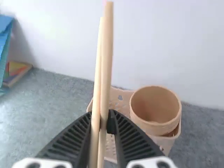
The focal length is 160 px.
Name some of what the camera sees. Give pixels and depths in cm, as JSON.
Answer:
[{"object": "paper cup", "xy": [155, 108], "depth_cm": 29.4}]

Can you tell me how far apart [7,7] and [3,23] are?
0.048 metres

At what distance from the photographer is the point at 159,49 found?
0.391 metres

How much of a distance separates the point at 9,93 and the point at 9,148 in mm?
203

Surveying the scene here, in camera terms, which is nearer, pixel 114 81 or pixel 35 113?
pixel 35 113

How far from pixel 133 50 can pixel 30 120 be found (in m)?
0.345

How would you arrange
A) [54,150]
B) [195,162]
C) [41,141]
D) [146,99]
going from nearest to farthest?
[54,150] < [146,99] < [195,162] < [41,141]

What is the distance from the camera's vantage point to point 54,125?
426 millimetres

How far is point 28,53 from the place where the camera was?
565 mm

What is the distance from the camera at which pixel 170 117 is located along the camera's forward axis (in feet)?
0.929

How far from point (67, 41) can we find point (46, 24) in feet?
0.237

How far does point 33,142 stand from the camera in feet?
1.301

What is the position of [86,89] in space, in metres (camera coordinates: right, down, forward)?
(-0.094, 0.016, 0.515)

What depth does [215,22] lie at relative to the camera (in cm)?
30.9

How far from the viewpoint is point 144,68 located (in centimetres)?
44.8

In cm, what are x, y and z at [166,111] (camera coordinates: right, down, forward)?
(9.2, 4.8, 28.4)

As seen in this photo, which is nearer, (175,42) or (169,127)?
(169,127)

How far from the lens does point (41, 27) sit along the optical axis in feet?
1.518
